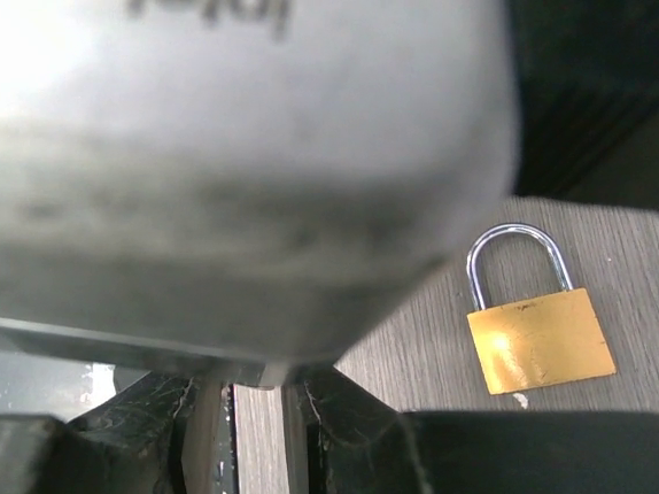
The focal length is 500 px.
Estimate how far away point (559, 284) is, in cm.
29.9
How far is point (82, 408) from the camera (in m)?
0.420
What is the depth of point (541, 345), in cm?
28.3
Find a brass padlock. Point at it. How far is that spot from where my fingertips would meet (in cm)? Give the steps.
Where the fingertips would meet: pixel (250, 333), depth ≈ 14.9 cm
Brass padlock: pixel (540, 344), depth ≈ 28.3 cm
Forward = object depth - fingertip depth = 28.3 - 14.9 = 13.4 cm
Right of the fingertips ≈ 16.3 cm
Down from the fingertips ≈ 2.1 cm
Total distance = √(forward² + right² + down²) = √(13.4² + 16.3² + 2.1²) = 21.2 cm
